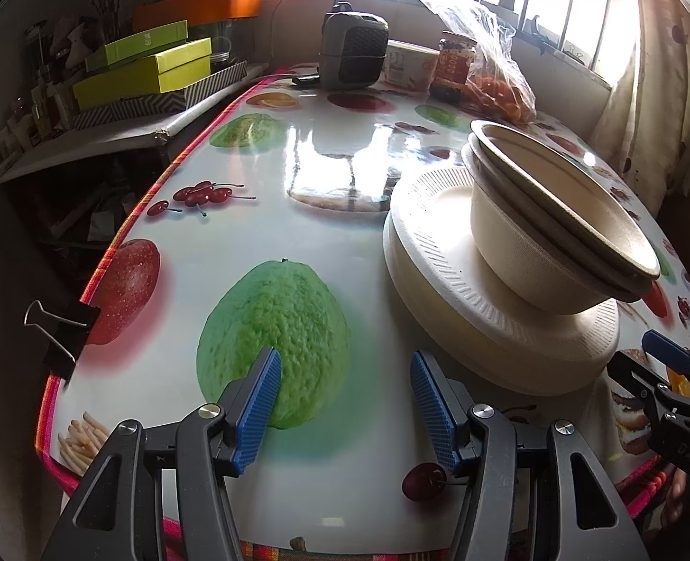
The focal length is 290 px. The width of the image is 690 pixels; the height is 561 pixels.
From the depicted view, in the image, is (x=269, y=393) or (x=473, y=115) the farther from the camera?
(x=473, y=115)

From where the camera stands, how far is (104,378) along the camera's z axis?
0.11 metres

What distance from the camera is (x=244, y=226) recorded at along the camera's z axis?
179 mm

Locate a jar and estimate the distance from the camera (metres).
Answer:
[455,66], 0.374 metres

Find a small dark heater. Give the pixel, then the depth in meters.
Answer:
(353,52), 0.331 meters

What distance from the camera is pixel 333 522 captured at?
0.09 meters

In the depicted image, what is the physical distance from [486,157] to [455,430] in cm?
10.2

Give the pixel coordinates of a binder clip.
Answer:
(61, 332)

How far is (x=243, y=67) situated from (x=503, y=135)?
541 mm

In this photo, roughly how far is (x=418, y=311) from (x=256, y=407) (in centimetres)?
8.1

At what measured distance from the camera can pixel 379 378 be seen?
0.13 m

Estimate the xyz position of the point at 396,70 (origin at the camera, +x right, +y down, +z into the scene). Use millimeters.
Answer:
(96, -385, 431)

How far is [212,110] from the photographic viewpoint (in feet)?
1.32

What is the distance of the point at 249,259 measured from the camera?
16.2 centimetres

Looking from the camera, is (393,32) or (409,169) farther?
(393,32)

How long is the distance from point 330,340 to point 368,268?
0.164ft

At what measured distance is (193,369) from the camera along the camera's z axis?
0.12 metres

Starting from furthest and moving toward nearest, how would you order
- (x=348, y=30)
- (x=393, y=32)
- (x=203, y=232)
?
(x=393, y=32) > (x=348, y=30) > (x=203, y=232)

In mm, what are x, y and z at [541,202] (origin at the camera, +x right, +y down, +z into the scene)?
(69, -27, 83)

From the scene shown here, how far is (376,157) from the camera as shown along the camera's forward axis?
249mm

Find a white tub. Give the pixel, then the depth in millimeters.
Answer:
(407, 71), 423 millimeters
